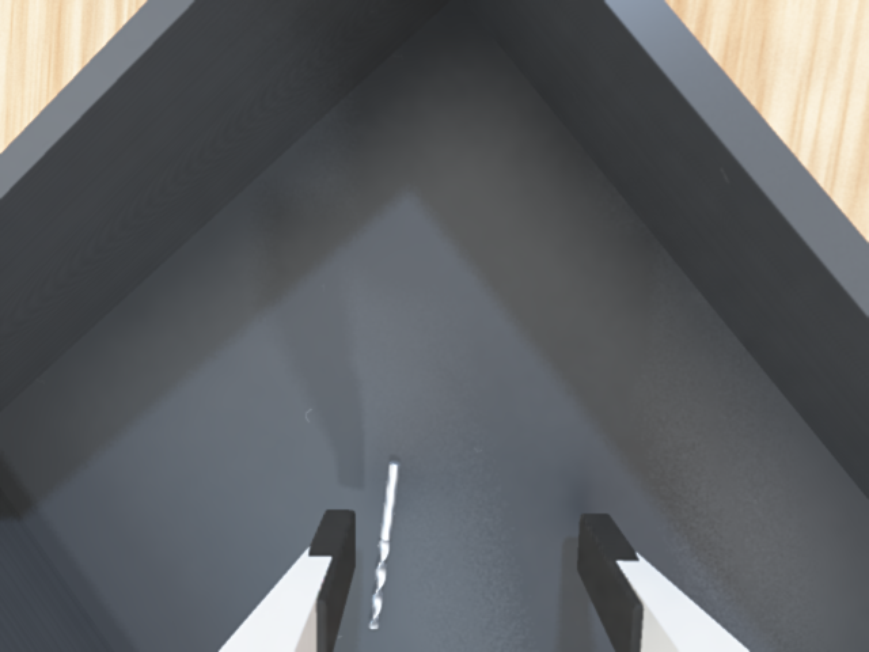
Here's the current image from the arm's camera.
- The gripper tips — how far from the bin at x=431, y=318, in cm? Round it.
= 6
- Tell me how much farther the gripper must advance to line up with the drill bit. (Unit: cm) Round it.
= 2
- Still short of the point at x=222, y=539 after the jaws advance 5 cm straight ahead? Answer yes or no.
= No
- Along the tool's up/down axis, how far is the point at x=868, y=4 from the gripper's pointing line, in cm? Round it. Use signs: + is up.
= 15
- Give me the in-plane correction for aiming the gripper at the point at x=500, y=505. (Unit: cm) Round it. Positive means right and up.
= 1, 0
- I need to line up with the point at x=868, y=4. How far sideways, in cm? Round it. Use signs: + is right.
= 11
